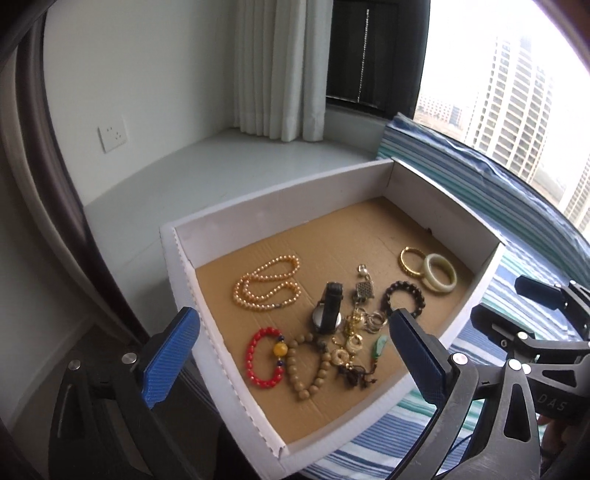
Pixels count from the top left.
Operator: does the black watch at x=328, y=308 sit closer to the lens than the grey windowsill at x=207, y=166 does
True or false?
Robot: True
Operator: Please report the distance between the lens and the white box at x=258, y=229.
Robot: 0.375 metres
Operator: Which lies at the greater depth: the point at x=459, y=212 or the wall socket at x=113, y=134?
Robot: The wall socket at x=113, y=134
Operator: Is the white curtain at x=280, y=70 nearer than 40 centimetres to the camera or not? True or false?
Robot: False
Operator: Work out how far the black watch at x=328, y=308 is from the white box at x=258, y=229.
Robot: 0.186 metres
